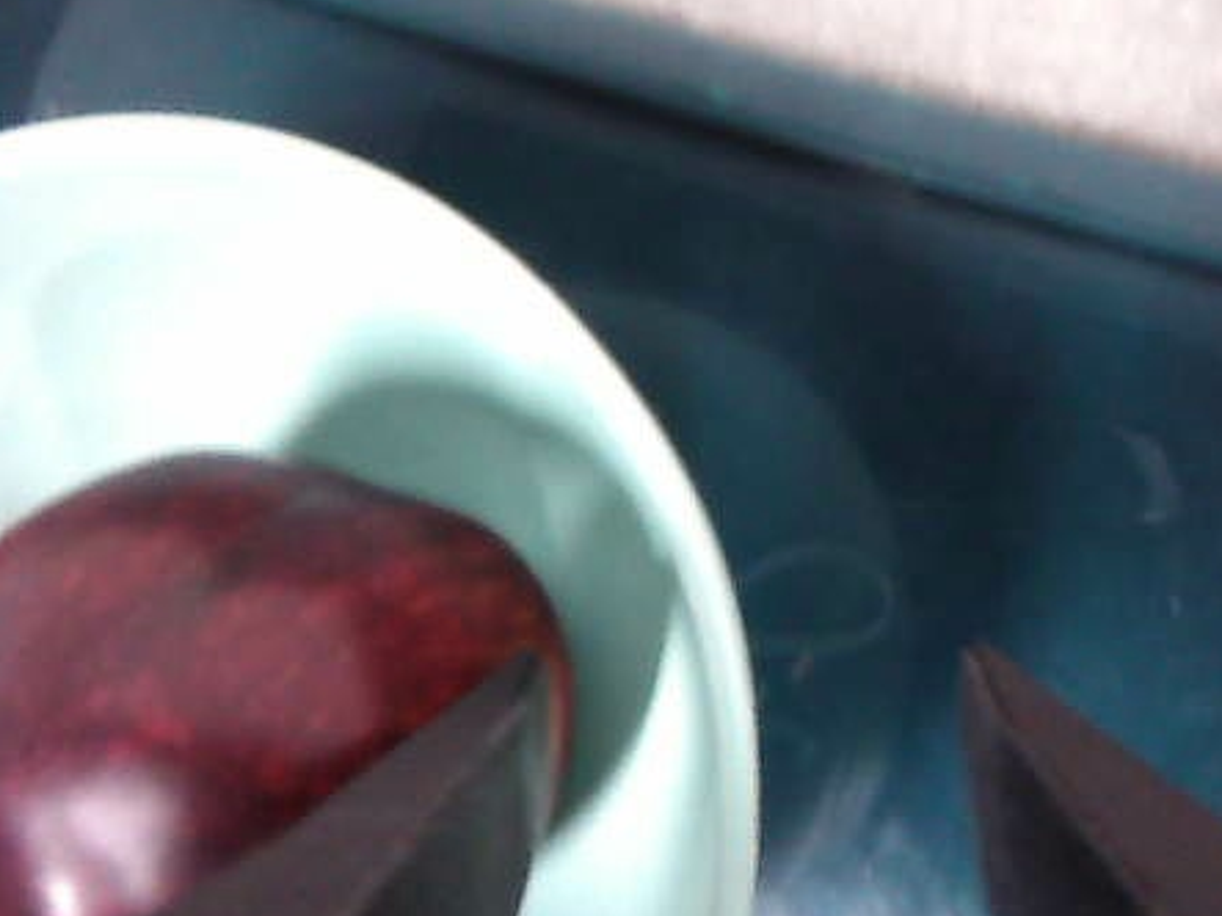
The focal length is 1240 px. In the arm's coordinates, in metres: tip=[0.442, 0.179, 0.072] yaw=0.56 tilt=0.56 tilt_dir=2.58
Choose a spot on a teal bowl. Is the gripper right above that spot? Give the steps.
Teal bowl: pixel (117, 318)
Going straight down, the gripper lands at: (757, 692)
Error right in the image ≈ -0.071 m
Error up in the image ≈ 0.037 m
Image right, in the arm's axes = (cos(yaw), sin(yaw)) = (cos(0.56), sin(0.56)) = (0.847, 0.531)
Image up, in the arm's axes = (-sin(yaw), cos(yaw)) = (-0.531, 0.847)
Move = error right × image right + error up × image up = -0.071 × (0.847, 0.531) + 0.037 × (-0.531, 0.847) = (-0.080, -0.006) m
Target = tip + move = (0.442, 0.179) + (-0.080, -0.006) = (0.362, 0.173) m
Distance to move = √((-0.080)² + (-0.006)²) = 0.080 m
Lined up (within 0.02 m)? 0.080 ≥ 0.02, so no
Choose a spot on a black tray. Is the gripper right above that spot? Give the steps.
Black tray: pixel (1170, 564)
Going straight down, the gripper lands at: (757, 692)
Error right in the image ≈ 0.041 m
Error up in the image ≈ 0.013 m
Image right, in the arm's axes = (cos(yaw), sin(yaw)) = (cos(0.56), sin(0.56)) = (0.847, 0.531)
Image up, in the arm's axes = (-sin(yaw), cos(yaw)) = (-0.531, 0.847)
Move = error right × image right + error up × image up = 0.041 × (0.847, 0.531) + 0.013 × (-0.531, 0.847) = (0.028, 0.033) m
Target = tip + move = (0.442, 0.179) + (0.028, 0.033) = (0.470, 0.212) m
Distance to move = √(0.028² + 0.033²) = 0.043 m
Lined up (within 0.02 m)? 0.043 ≥ 0.02, so no
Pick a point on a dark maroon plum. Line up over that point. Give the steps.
Dark maroon plum: pixel (205, 704)
Going straight down, the gripper lands at: (757, 692)
Error right in the image ≈ -0.041 m
Error up in the image ≈ 0.000 m
Image right, in the arm's axes = (cos(yaw), sin(yaw)) = (cos(0.56), sin(0.56)) = (0.847, 0.531)
Image up, in the arm's axes = (-sin(yaw), cos(yaw)) = (-0.531, 0.847)
Move = error right × image right + error up × image up = -0.041 × (0.847, 0.531) + 0.000 × (-0.531, 0.847) = (-0.035, -0.022) m
Target = tip + move = (0.442, 0.179) + (-0.035, -0.022) = (0.407, 0.157) m
Distance to move = √((-0.035)² + (-0.022)²) = 0.041 m
Lined up before moving (within 0.02 m)? 0.041 ≥ 0.02, so no
